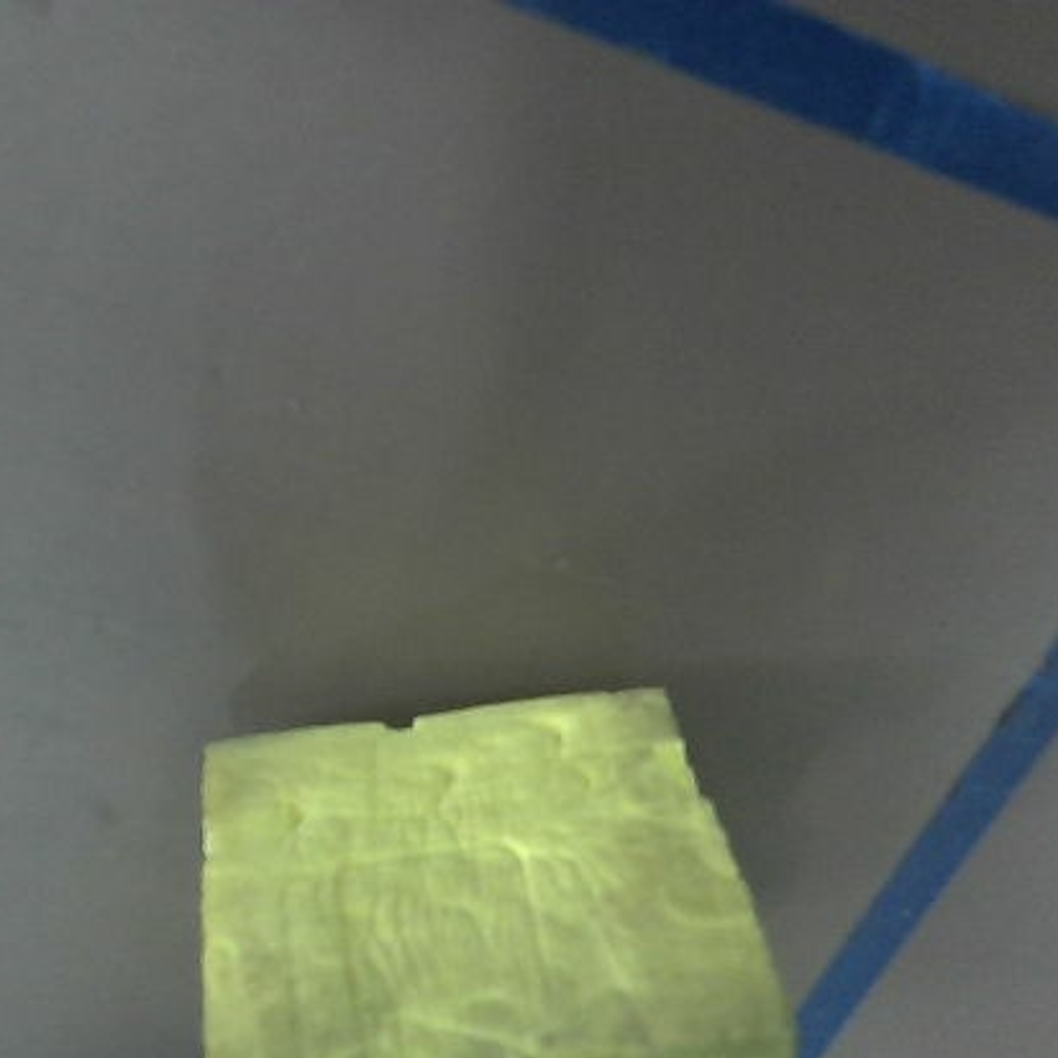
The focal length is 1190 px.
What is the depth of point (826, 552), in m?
0.160
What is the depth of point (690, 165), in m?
0.135
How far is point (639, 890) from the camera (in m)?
0.130
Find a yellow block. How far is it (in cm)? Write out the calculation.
Pixel: (480, 961)
Opposite edges: (201, 959), (772, 959)
Size in the image = 772 - 201 = 571 px
Real size ~ 6.0 cm
Distance from the camera = focal length * real size / size in the image = 1190 * 6.0 / 571 = 12.5 cm
